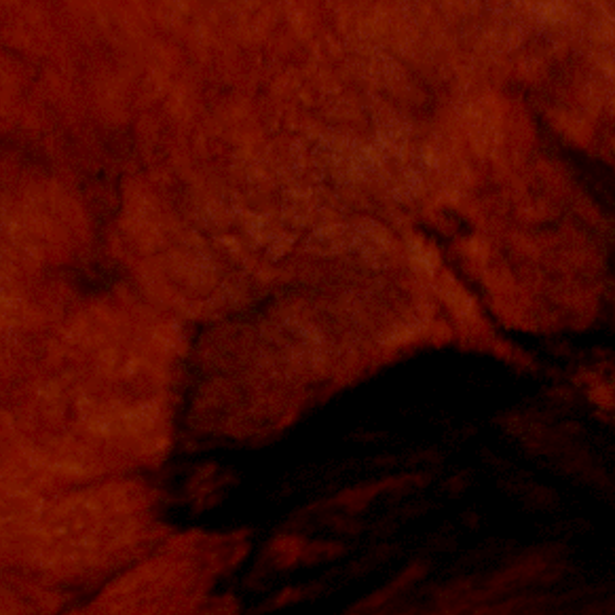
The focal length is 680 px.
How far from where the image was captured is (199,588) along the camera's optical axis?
2.65 metres

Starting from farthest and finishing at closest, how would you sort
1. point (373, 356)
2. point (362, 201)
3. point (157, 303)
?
point (373, 356), point (362, 201), point (157, 303)

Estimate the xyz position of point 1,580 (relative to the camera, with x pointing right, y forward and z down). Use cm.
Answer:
(-96, 228, 89)

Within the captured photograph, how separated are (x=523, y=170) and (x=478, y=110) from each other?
302 millimetres

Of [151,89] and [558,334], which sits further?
[558,334]

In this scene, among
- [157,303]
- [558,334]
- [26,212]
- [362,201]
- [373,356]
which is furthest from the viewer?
[558,334]

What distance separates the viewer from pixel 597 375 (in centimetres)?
295

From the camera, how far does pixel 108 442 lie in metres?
2.24

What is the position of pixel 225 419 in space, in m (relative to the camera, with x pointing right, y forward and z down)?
(-0.27, 2.40, 0.40)

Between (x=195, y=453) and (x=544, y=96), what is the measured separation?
1762 mm

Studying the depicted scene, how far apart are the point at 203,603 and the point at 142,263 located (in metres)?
1.43

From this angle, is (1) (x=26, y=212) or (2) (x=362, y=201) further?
(2) (x=362, y=201)

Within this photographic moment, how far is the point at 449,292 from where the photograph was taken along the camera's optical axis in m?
2.60

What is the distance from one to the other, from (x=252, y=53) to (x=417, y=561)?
223 cm

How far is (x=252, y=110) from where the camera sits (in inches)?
82.7

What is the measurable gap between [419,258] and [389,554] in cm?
140

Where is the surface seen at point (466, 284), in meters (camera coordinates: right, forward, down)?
(0.62, 2.62, -0.09)

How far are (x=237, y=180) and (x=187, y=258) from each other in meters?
0.27

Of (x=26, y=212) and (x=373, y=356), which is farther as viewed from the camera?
(x=373, y=356)

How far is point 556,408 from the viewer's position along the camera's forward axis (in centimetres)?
296

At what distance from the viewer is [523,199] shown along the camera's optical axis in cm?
259

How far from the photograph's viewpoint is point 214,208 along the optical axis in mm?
2143

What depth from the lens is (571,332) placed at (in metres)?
2.85
